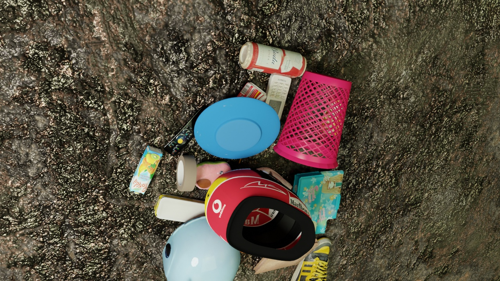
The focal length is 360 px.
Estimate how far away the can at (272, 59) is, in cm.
91.5
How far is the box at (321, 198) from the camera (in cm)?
112.0
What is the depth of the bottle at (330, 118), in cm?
105.7
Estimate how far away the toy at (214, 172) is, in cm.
98.6
